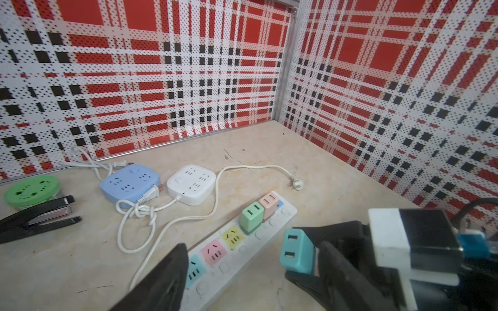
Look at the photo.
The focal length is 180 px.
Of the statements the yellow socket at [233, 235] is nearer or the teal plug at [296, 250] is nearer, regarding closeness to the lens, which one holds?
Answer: The teal plug is nearer
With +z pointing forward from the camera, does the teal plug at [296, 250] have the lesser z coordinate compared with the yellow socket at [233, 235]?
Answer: Yes
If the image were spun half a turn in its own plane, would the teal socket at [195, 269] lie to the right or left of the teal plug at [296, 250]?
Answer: Right
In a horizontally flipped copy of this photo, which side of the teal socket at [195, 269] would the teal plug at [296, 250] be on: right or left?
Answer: Left
